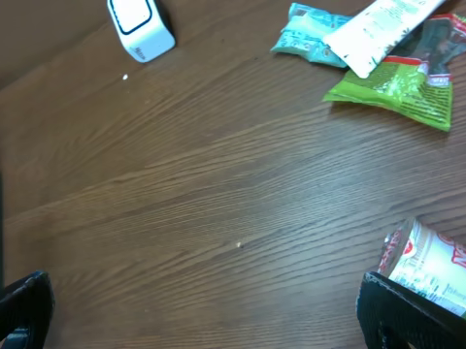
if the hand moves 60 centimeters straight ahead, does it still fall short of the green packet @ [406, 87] No.
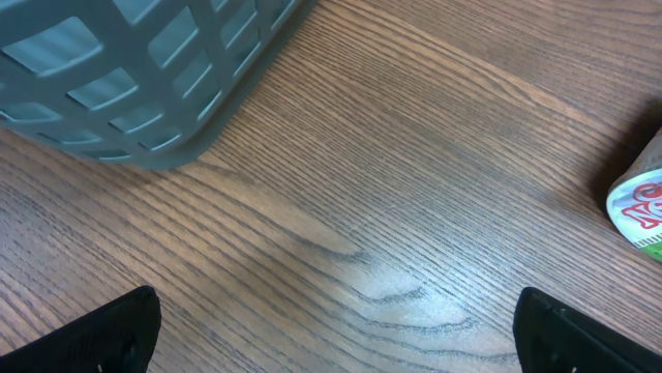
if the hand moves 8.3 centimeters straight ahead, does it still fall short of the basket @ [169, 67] No.
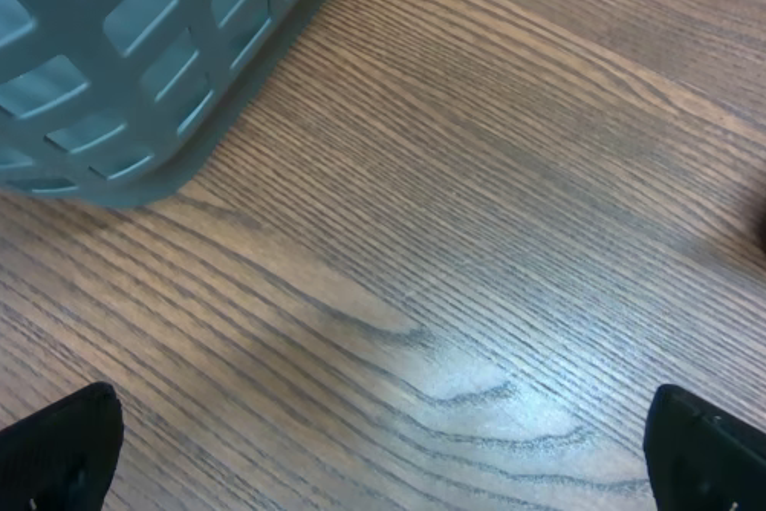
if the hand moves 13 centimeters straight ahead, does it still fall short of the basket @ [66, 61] No.
